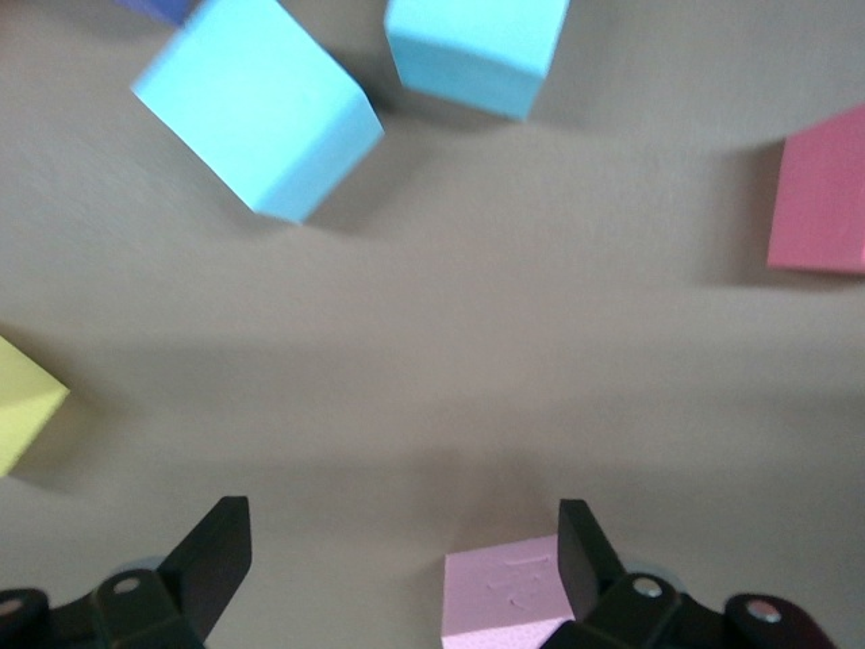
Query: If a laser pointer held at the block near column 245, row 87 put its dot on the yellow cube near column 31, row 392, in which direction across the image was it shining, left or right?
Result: left
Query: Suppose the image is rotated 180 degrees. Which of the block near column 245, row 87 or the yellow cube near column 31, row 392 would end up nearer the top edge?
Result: the yellow cube
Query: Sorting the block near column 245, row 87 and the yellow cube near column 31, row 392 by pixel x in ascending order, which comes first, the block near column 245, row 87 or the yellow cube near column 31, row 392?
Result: the yellow cube
